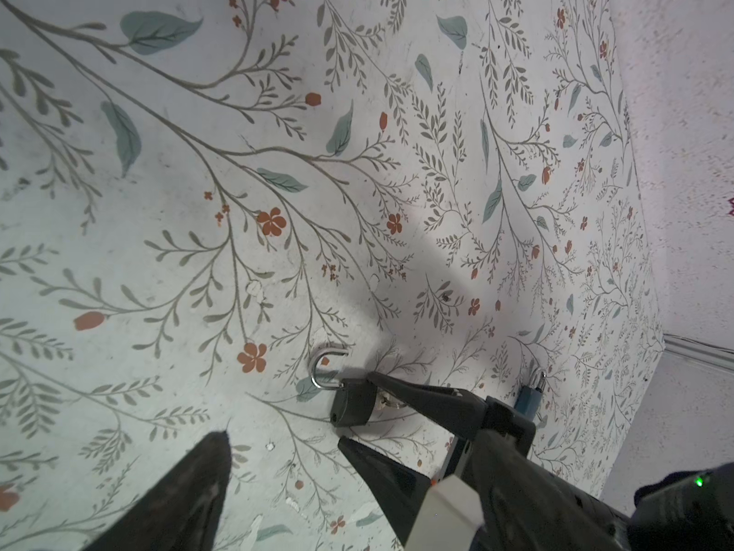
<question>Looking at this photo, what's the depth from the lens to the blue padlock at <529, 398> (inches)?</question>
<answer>Its depth is about 14.9 inches.</answer>
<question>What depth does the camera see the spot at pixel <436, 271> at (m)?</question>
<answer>The spot at pixel <436, 271> sits about 0.258 meters away.</answer>
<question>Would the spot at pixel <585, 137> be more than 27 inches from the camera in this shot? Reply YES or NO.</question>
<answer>NO</answer>
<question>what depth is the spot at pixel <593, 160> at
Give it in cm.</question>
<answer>Maybe 37.9 centimeters.</answer>
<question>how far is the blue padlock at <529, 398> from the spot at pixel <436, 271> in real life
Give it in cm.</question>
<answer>Looks like 23.0 centimeters.</answer>
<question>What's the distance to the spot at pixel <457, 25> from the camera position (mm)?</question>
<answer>220 millimeters from the camera.</answer>
